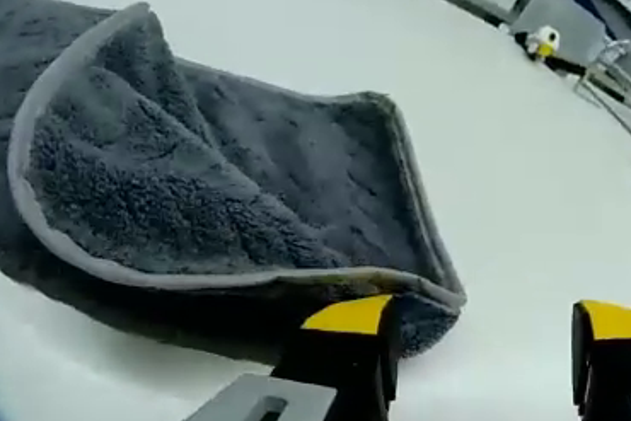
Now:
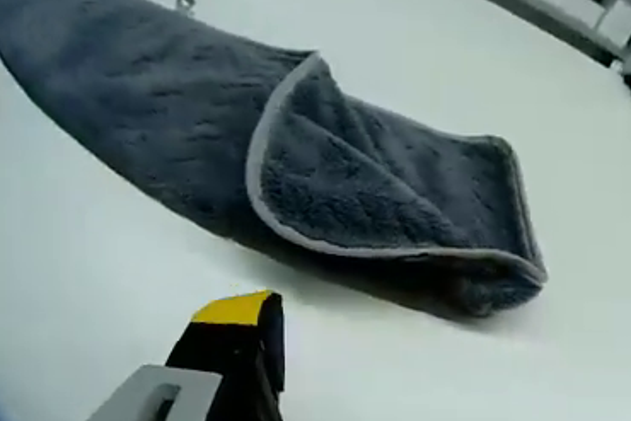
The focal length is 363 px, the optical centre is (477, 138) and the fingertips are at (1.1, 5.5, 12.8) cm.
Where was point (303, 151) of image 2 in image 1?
[100, 111]
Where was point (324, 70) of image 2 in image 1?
[154, 26]
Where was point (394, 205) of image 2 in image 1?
[227, 203]
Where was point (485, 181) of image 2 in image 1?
[362, 155]
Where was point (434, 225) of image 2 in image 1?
[287, 238]
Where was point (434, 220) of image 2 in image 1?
[287, 230]
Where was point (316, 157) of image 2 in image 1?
[117, 123]
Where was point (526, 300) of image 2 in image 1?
[438, 337]
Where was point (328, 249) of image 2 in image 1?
[118, 276]
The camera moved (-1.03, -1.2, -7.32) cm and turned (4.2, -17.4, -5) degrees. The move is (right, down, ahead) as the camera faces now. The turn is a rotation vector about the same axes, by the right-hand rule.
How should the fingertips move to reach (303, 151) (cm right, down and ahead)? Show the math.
In image 1: (100, 111)
Lens distortion: too large to triangulate
Estimated depth: about 17.4 cm
Right of the camera: about -9.1 cm
Down from the camera: about 0.6 cm
From the fingertips = (right, down, depth) - fingertips = (-9.1, 0.6, 17.4) - (1.1, 5.5, 12.8) = (-10.2, -4.9, 4.6) cm
Between the fingers? no
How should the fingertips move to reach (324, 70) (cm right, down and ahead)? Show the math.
In image 1: (154, 26)
Lens distortion: too large to triangulate
Estimated depth: about 24.6 cm
Right of the camera: about -11.2 cm
Down from the camera: about -5.0 cm
From the fingertips = (right, down, depth) - fingertips = (-11.2, -5.0, 24.6) - (1.1, 5.5, 12.8) = (-12.3, -10.5, 11.8) cm
Between the fingers? no
